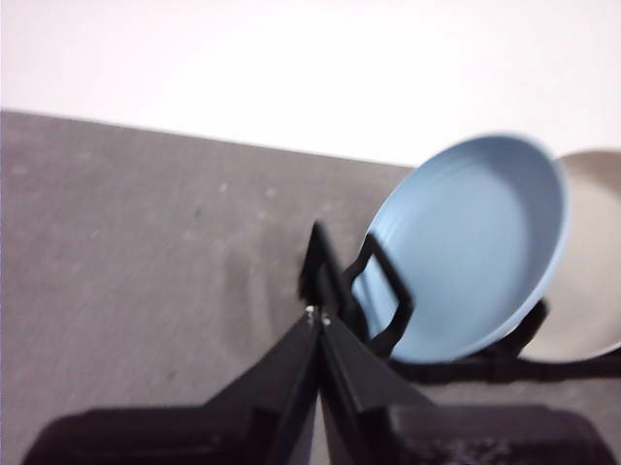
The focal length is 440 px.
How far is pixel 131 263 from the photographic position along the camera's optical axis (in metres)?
0.414

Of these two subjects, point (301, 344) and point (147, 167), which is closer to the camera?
point (301, 344)

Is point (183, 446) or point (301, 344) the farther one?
point (301, 344)

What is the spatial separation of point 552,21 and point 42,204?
813 millimetres

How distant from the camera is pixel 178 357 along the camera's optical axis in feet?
1.074

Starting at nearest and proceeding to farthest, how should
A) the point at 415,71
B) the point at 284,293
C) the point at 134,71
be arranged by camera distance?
the point at 284,293 < the point at 134,71 < the point at 415,71

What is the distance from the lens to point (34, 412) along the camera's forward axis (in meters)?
0.268

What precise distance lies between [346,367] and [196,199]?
497 mm

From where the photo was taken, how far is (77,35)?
0.657 m

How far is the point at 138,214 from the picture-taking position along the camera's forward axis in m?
0.495

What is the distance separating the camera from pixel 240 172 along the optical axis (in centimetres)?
65.9

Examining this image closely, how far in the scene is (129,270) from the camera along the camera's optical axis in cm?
40.3

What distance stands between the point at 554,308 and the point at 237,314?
27.6 cm

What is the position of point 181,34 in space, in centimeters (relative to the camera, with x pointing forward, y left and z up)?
(67.7, 20.8, 30.5)

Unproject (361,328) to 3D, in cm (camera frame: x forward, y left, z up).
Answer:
(36.1, -3.6, -7.9)

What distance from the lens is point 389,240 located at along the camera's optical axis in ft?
1.453

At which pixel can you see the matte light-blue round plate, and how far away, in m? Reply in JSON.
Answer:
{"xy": [466, 252], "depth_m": 0.376}

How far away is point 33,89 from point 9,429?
1.974 ft

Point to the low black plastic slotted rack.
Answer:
(383, 292)
